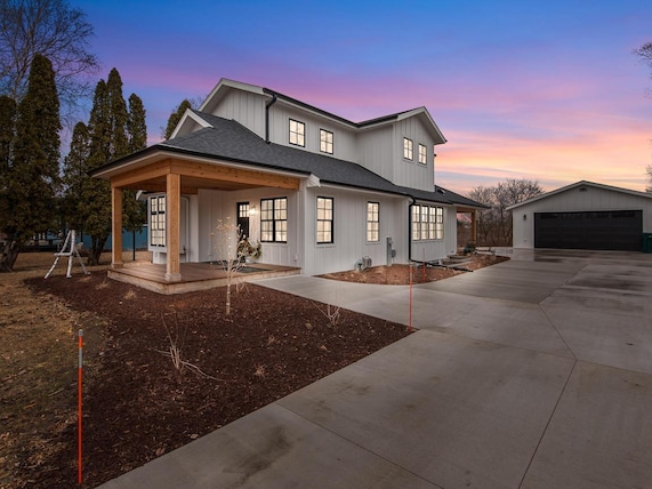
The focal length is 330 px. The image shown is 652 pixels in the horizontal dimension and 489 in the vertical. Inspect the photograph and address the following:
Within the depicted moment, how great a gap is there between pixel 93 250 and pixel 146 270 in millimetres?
6817

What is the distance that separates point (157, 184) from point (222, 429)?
10298mm

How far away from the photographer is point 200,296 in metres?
7.77

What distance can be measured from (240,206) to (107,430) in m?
10.7

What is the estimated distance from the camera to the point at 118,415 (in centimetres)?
305

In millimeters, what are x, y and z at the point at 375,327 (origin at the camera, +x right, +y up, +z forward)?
(856, -1429, 5722)

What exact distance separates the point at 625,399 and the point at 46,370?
21.5ft

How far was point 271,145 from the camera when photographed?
12.4 m

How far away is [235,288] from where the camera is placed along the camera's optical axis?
866cm

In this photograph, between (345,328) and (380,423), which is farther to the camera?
(345,328)

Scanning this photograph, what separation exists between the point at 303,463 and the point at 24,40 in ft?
81.2

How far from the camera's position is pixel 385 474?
89.0 inches

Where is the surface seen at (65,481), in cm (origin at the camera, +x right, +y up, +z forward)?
(-174, -158, 221)

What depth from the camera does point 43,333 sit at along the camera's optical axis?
5611mm

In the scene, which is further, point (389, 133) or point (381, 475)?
point (389, 133)

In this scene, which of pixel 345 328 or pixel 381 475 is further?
pixel 345 328

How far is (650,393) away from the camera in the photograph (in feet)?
11.2

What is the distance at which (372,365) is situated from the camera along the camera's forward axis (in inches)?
167

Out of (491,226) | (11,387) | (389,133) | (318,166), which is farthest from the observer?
(491,226)

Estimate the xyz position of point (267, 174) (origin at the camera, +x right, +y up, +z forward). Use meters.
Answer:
(-1.73, 2.11, 9.88)

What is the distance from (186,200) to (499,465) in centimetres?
1322

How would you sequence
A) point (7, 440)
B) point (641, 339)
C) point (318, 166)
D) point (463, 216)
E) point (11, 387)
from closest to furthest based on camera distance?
1. point (7, 440)
2. point (11, 387)
3. point (641, 339)
4. point (318, 166)
5. point (463, 216)

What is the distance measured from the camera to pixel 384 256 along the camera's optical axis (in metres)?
14.1
